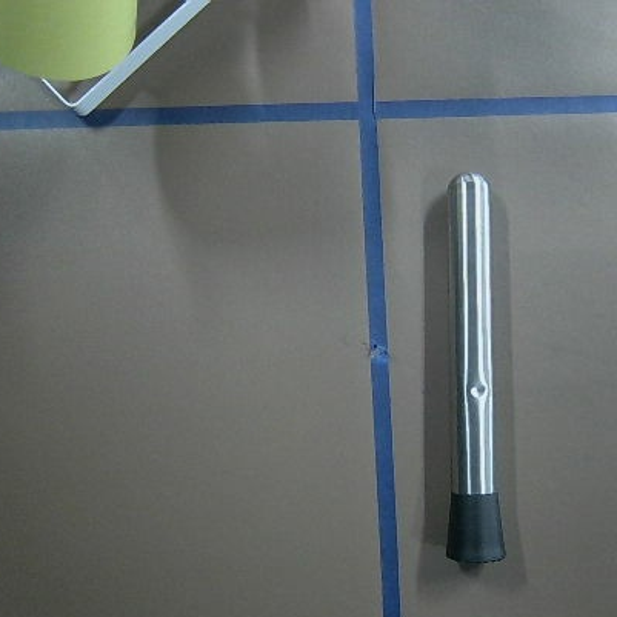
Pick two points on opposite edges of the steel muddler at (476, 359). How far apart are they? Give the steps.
Actual span: about 20.6 cm
Endpoints: (476, 174), (476, 563)
Span in the image = 563 - 174 = 389 px
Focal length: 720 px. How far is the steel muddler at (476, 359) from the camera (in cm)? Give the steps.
Depth = focal length * actual span / span in the image = 720 * 20.6 / 389 = 38.1 cm
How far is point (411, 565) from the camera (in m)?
0.396
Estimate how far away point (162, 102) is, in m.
0.389
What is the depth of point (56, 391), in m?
0.384
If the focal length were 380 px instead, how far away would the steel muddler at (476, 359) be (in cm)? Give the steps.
Depth = focal length * actual span / span in the image = 380 * 20.6 / 389 = 20.1 cm
